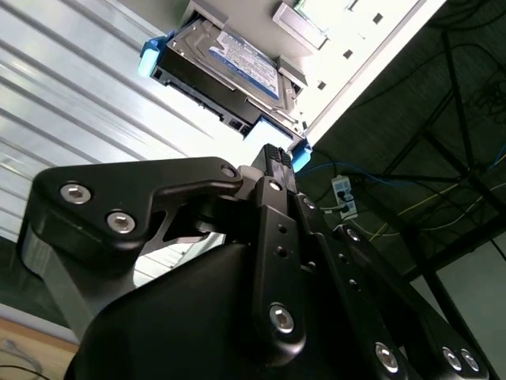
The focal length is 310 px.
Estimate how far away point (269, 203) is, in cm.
10.9
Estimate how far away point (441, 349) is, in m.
0.082
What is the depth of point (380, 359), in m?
0.065
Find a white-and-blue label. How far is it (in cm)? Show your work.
Location: (238, 55)
Opposite edges: (216, 40), (277, 82)
Apparent size = √((277 - 216)² + (82 - 40)²) = 74 px
Real size ≈ 5.8 cm
Depth = focal length × real size / apparent size = 310 × 5.8 / 74 = 24.3 cm
